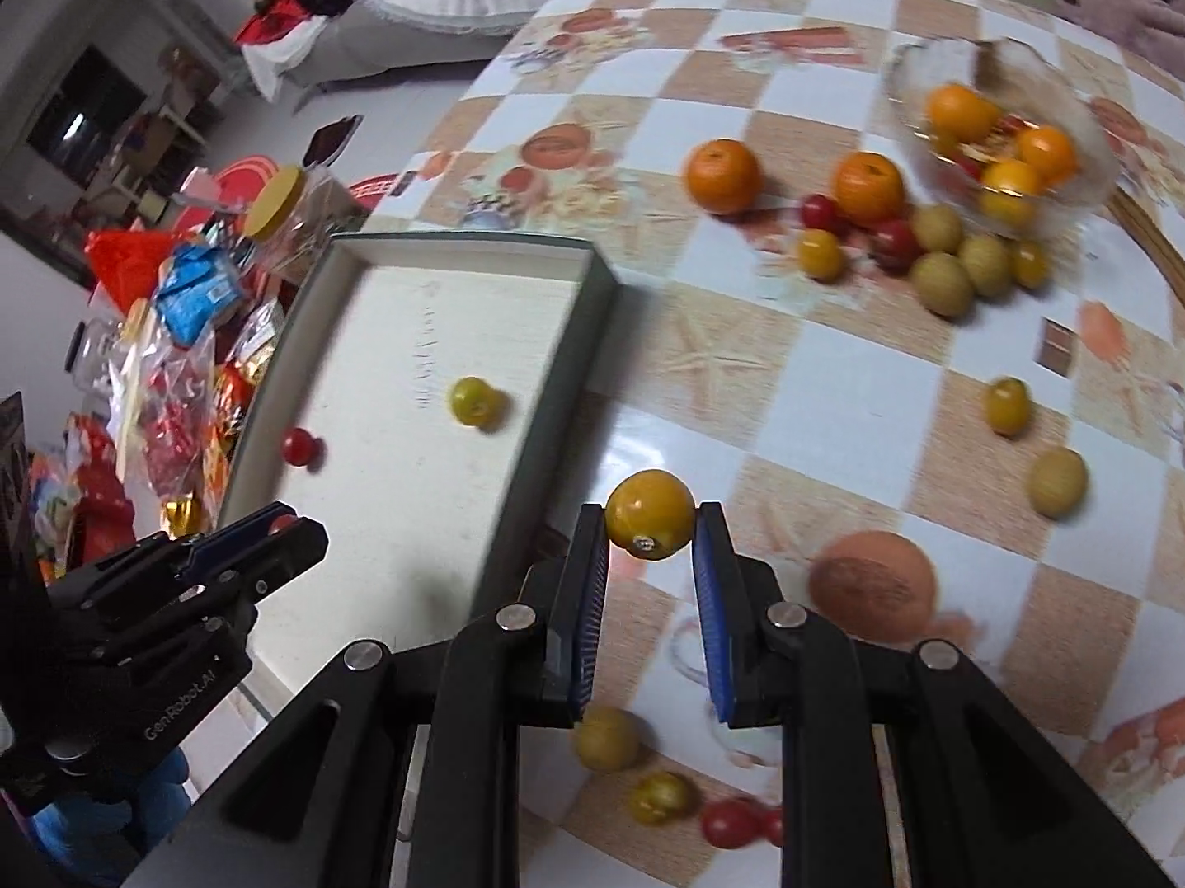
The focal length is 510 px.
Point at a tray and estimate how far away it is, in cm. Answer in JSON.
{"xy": [428, 505], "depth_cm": 22.7}
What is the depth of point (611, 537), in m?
0.12
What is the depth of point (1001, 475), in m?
0.17
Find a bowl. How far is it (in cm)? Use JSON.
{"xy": [1005, 70], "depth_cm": 19.1}
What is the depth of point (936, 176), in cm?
18.3
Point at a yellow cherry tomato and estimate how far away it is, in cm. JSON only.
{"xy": [652, 509], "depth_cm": 11.4}
